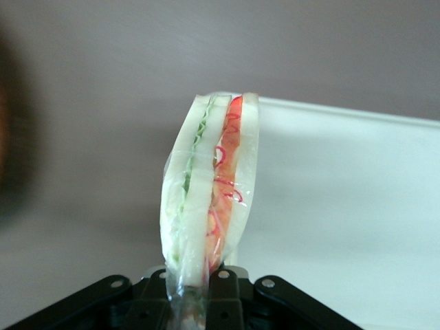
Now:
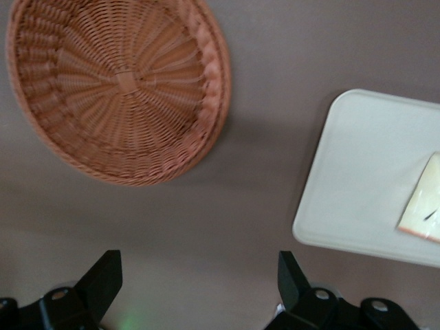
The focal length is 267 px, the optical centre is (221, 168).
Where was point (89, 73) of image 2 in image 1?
out of view
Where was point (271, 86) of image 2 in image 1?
[100, 100]
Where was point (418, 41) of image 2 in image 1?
[310, 20]
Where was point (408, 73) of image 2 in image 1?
[305, 69]
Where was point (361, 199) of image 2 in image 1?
[272, 260]
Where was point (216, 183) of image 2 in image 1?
[53, 249]
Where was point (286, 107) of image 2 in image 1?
[130, 131]
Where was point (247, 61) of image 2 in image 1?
[54, 63]
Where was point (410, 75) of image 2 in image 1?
[308, 71]
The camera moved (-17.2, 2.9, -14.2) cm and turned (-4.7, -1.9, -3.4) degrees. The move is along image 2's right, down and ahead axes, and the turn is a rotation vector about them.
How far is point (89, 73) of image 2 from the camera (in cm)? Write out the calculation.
Same point in image 1: out of view, so can't triangulate
Depth ≈ 38.6 cm
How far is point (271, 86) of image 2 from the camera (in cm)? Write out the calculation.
Same point in image 1: (100, 100)
Lens distortion: small
Without the rotation = (100, 100) rotated by (4.7, 1.9, 3.4) degrees = (112, 70)
Parallax in x = 112 - 271 = -159 px
Pixels from centre = 112 - 221 = -109 px
Depth = (focal length × move right - pixels from centre × move ahead) / parallax = (267 × (-17.2) - (-109) × (-14.2)) / (-159) = (-4592.4 - 1547.8) / (-159) = -6140.2 / (-159) = 38.6 cm
